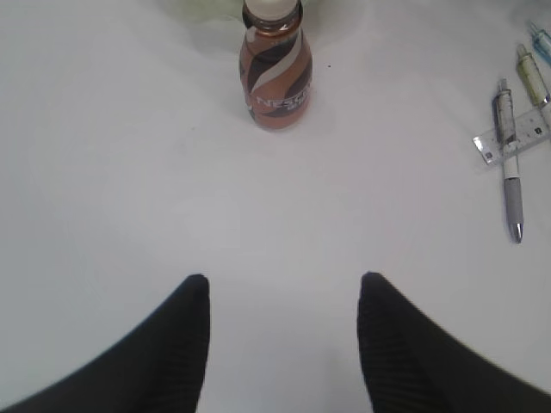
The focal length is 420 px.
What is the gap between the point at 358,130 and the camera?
0.393 meters

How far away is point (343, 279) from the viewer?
14.31 inches

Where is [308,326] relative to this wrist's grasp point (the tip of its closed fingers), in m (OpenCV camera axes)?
(0.025, 0.081, 0.235)

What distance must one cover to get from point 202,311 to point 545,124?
0.386 metres

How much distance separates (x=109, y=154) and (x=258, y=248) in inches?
6.48

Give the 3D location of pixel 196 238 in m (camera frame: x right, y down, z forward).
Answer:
(-0.070, 0.041, 0.375)

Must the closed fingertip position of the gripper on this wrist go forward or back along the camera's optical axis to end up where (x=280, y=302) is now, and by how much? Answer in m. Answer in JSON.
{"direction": "forward", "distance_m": 0.240}

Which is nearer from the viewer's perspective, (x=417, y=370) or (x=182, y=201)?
(x=417, y=370)

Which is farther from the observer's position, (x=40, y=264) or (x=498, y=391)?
(x=40, y=264)

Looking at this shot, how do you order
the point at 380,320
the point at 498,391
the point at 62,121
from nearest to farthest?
the point at 498,391, the point at 380,320, the point at 62,121

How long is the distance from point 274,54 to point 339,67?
14.4cm

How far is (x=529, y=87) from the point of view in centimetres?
39.3

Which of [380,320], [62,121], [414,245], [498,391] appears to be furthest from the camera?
[62,121]

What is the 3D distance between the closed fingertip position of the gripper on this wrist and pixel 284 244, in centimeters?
25.1

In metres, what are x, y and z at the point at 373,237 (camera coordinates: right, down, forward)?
(0.085, 0.040, 0.370)

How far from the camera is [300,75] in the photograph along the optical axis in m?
0.313

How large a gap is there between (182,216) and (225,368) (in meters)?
0.134

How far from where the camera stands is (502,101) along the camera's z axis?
1.270ft

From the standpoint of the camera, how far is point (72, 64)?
1.372ft

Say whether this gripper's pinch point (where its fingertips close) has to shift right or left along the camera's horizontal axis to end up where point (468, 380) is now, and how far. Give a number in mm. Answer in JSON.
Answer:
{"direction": "right", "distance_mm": 29}

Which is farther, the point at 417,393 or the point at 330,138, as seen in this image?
the point at 330,138

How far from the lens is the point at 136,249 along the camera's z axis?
0.375 m

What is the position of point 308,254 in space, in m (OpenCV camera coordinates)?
(0.029, 0.054, 0.369)

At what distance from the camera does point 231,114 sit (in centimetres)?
40.1

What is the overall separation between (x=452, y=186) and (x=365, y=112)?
0.102 m

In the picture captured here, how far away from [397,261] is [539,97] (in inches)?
7.87

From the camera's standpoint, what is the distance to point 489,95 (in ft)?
1.300
